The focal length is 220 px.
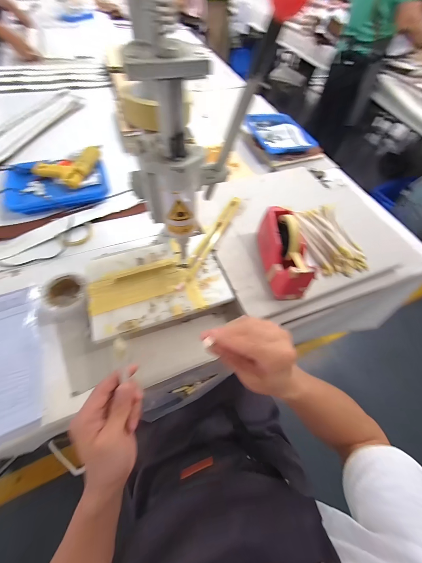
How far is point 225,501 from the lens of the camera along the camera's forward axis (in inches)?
11.83

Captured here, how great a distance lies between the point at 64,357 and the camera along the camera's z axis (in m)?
0.462

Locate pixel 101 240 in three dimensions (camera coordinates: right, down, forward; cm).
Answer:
(-31.4, -11.9, 63.2)

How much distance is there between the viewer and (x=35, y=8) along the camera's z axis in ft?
4.646

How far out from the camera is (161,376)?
0.480 metres

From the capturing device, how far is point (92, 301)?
45.8cm

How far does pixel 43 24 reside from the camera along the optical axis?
146.7 centimetres

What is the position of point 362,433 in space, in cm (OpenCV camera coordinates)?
(22.1, 22.2, 32.1)

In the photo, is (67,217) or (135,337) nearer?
(135,337)

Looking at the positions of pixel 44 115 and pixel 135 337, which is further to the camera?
pixel 44 115

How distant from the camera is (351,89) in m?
1.372

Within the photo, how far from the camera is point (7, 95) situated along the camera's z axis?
3.054 feet

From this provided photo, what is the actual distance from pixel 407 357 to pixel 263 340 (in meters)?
1.903

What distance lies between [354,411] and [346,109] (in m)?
1.874

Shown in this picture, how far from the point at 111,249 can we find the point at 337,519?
26.37 inches

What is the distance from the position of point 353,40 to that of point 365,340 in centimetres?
174.7

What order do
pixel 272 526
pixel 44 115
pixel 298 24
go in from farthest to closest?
1. pixel 298 24
2. pixel 44 115
3. pixel 272 526

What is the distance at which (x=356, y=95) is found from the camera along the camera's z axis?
1.389 metres

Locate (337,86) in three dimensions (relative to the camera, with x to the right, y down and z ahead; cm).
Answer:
(80.6, -124.4, 140.3)

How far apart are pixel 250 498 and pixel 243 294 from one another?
327 mm

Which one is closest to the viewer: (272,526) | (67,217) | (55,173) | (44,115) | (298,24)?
(272,526)

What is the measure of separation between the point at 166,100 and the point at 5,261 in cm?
59.6

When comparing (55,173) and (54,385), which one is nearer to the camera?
(54,385)
